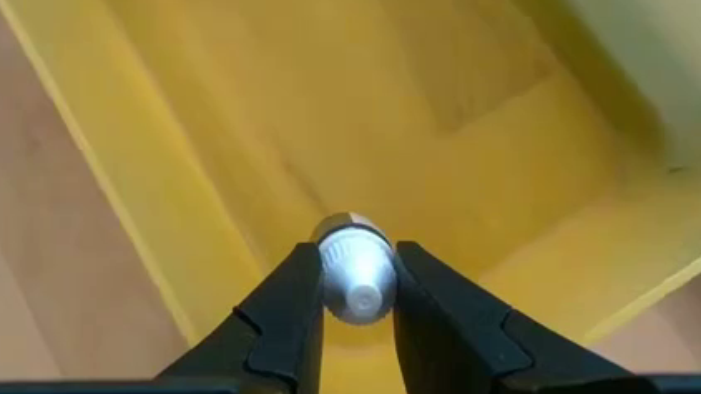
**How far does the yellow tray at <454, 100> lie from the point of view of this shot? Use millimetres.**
~168 millimetres

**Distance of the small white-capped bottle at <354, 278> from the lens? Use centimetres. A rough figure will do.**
~10 centimetres

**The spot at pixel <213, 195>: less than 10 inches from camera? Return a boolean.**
true

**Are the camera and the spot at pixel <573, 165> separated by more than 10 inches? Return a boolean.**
false

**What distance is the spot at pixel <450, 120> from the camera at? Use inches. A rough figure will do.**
~7 inches

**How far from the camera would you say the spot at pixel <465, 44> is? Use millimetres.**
~170 millimetres

